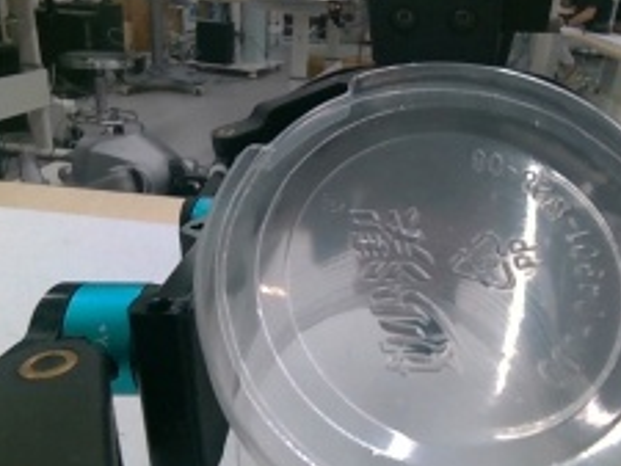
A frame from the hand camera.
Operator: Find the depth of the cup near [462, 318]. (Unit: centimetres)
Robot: The cup near [462, 318] sits about 8.1 centimetres away.
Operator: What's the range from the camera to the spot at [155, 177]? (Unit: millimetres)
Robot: The spot at [155, 177] sits about 2037 millimetres away.
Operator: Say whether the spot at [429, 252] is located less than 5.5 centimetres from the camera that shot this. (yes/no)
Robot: no
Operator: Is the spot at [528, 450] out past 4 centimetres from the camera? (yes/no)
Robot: yes
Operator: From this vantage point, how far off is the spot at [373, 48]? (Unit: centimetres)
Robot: Close to 20.8 centimetres.
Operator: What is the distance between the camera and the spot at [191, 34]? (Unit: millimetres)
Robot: Its depth is about 4872 millimetres.
